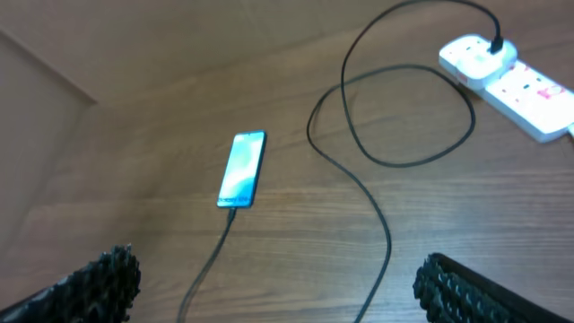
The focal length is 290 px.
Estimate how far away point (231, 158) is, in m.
0.581
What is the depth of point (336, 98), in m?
0.551
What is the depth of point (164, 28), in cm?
70.8
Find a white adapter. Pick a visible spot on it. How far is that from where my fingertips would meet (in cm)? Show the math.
Where the fingertips would meet: at (283, 267), depth ≈ 9.5 cm
White adapter: at (531, 99), depth ≈ 37.5 cm
Forward = object depth − fingertip depth = 37.5 − 9.5 = 28.0 cm
Right of the fingertips ≈ 32.2 cm
Down from the fingertips ≈ -11.5 cm
Straight-line distance = √(forward² + right² + down²) = √(28.0² + 32.2² + (-11.5)²) = 44.2 cm
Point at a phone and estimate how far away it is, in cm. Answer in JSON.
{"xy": [247, 147], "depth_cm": 57.7}
